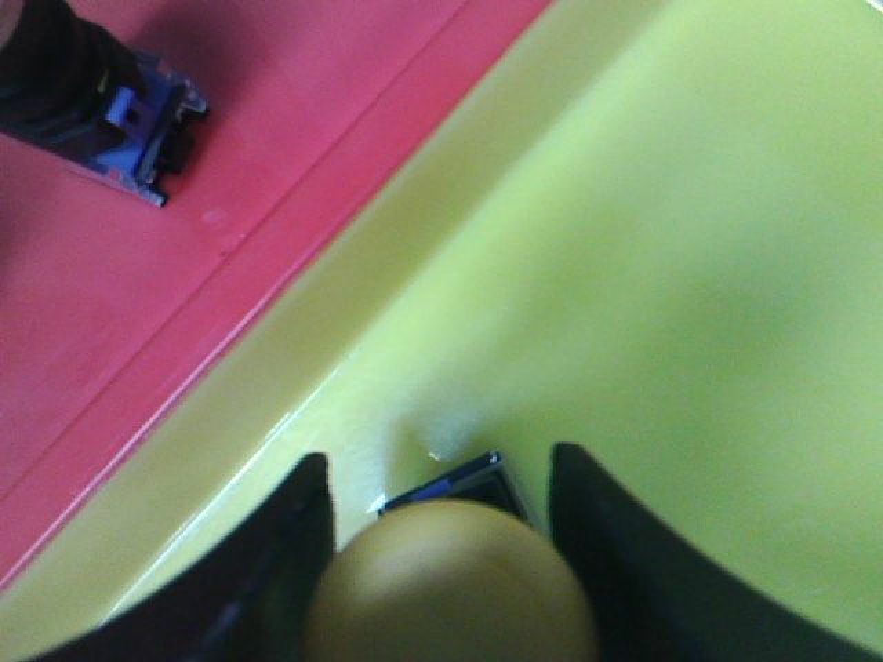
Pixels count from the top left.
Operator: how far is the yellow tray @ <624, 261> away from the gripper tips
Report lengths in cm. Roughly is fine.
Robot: Around 8 centimeters, I'd say.
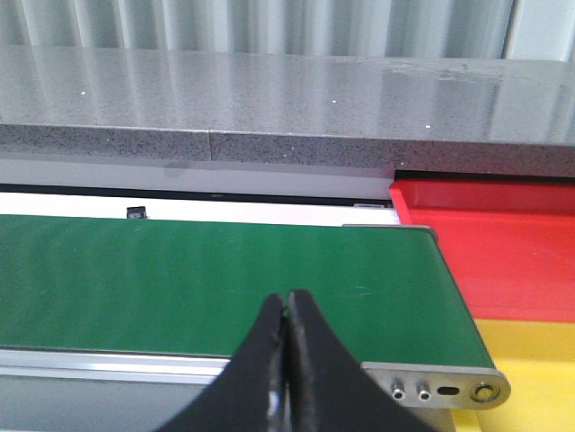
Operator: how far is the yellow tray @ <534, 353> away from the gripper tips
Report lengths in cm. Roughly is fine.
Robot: Around 29 centimeters, I'd say.
